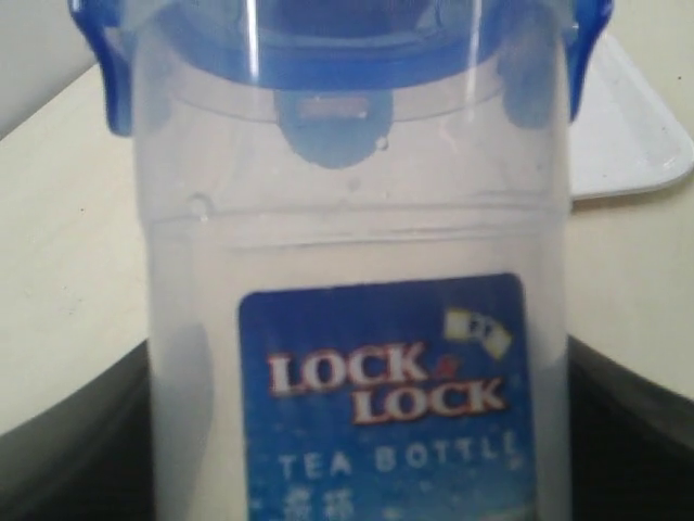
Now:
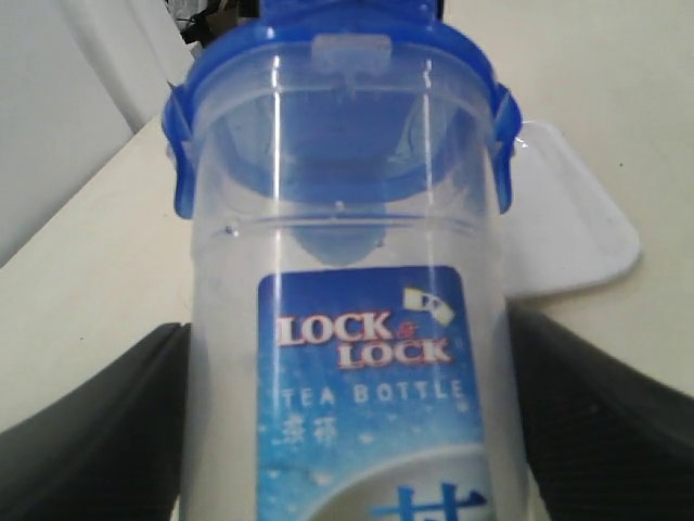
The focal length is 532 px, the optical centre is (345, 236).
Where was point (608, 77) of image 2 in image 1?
out of view
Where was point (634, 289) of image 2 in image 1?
[685, 200]
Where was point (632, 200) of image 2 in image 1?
[690, 111]
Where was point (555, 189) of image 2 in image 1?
[604, 95]
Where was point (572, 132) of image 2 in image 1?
[627, 40]
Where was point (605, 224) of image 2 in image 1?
[658, 132]
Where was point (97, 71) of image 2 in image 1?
out of view
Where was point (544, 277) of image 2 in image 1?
[584, 182]
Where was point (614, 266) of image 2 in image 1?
[664, 175]
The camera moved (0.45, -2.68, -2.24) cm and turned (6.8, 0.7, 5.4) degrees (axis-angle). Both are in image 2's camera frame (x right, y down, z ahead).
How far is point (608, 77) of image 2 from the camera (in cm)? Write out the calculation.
Match in image 1: out of view, so can't triangulate
Depth: about 44.1 cm
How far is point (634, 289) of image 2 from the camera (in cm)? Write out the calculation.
Match in image 1: (685, 200)
Lens distortion: small
Without the rotation = (685, 200) rotated by (-6.8, -0.7, -5.4) degrees = (673, 232)
Disparity in y = 232 - 289 = -57 px
Pixels from centre = 232 - 236 = -4 px
Depth = (focal length * move down - pixels from centre * move ahead) / disparity = (532 * (-2.68) - (-4) * (-2.24)) / (-57) = (-1425.76 - 8.96) / (-57) = -1434.72 / (-57) = 25.2 cm
